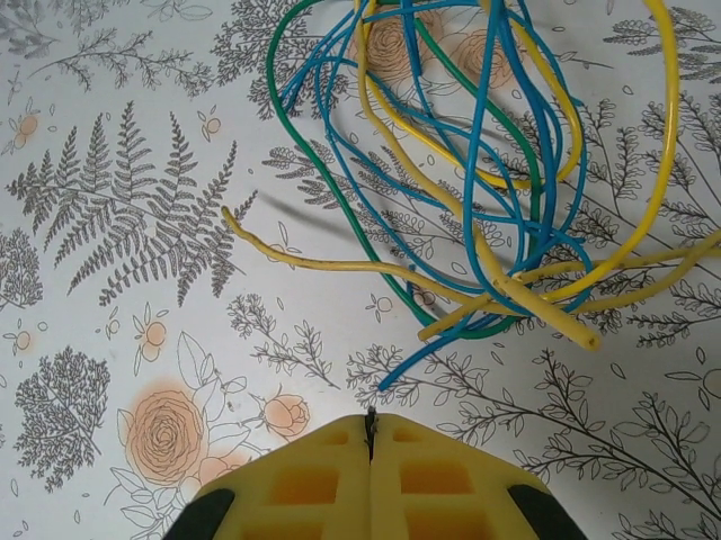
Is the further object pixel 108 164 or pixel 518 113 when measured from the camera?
pixel 108 164

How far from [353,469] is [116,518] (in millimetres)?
171

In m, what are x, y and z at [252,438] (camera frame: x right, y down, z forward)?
(-0.044, 0.066, 0.172)

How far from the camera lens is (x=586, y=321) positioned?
14.6cm

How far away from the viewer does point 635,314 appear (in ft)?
0.47

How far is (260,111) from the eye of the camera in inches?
7.87

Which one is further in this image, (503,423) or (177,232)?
(177,232)

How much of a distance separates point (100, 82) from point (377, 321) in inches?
7.97

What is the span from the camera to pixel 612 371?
14.1 cm

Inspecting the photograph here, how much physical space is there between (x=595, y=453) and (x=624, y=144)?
0.10 meters

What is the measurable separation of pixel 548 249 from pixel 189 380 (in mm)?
151

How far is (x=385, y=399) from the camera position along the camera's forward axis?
160mm

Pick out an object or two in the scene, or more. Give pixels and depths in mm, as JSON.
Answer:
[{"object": "table", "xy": [103, 372], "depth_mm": 199}]

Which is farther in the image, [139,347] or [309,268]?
[139,347]

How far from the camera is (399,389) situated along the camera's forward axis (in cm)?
15.9

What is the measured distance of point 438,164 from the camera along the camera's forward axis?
170mm

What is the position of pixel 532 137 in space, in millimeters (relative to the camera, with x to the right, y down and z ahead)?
(62, -49, 162)

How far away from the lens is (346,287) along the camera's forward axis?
173 millimetres
